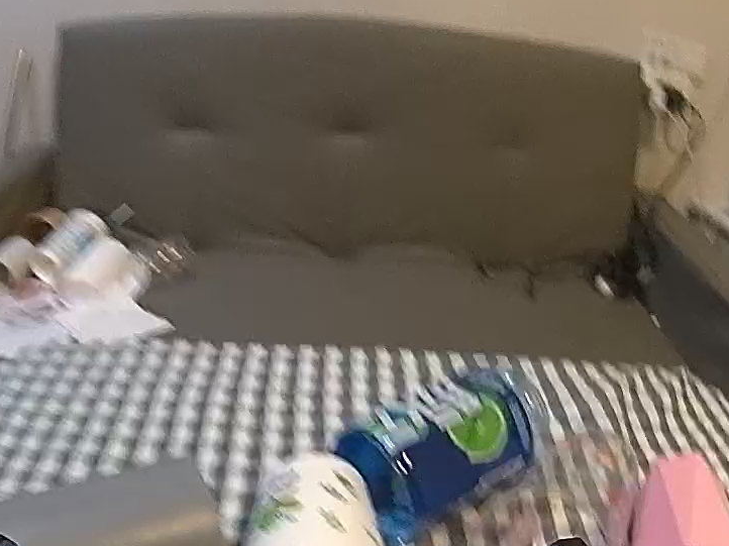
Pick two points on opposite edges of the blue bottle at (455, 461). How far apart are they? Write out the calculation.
Physical size ~ 5.9 cm
Edges: (417, 396), (476, 497)
Apparent size = sqrt((476 - 417)**2 + (497 - 396)**2) = 117 px
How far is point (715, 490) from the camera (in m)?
0.259
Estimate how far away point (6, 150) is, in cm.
126.7
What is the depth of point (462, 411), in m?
0.297
